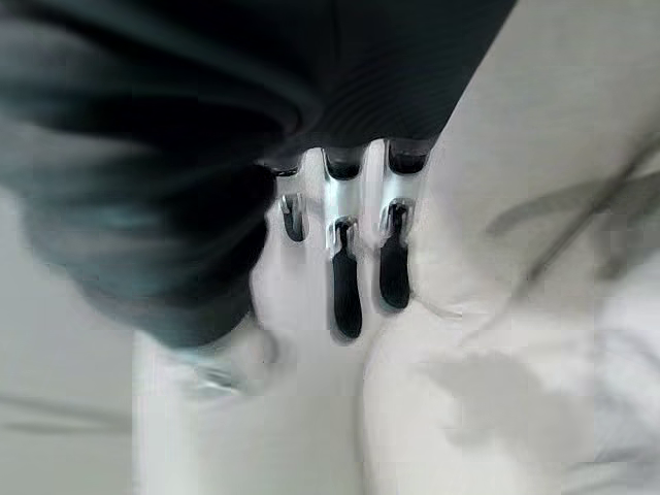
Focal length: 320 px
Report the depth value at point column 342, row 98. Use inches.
2.4 in
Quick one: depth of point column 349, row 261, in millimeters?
156 mm
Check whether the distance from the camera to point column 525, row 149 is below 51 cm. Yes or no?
Yes
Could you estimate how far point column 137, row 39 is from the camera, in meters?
0.036 m
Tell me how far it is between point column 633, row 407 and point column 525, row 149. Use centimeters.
18.4 cm
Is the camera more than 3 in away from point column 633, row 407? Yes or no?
Yes
